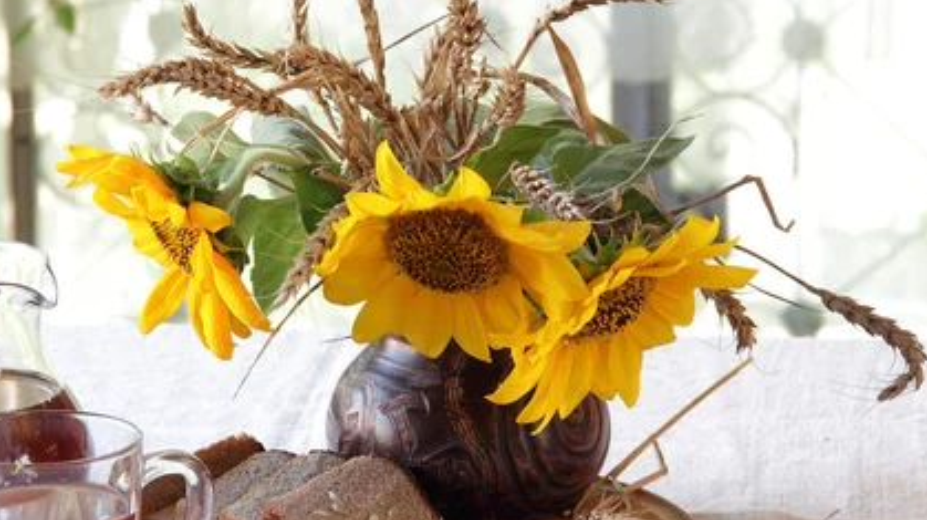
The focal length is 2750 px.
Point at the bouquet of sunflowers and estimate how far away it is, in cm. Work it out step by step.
Location: (430, 202)
Edge pixels: (71, 149), (921, 348)
Size in the image = sqrt((921 - 71)**2 + (348 - 149)**2) = 873 px
Physical size ~ 43.9 cm
Depth = focal length * physical size / size in the image = 2750 * 43.9 / 873 = 138.3 cm
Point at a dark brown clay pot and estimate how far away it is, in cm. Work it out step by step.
Location: (465, 434)
Edge pixels: (337, 386), (589, 483)
Size in the image = sqrt((589 - 337)**2 + (483 - 386)**2) = 270 px
Physical size ~ 14.7 cm
Depth = focal length * physical size / size in the image = 2750 * 14.7 / 270 = 149.7 cm
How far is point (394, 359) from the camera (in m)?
1.504
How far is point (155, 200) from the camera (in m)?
1.369
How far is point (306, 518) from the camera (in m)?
1.399
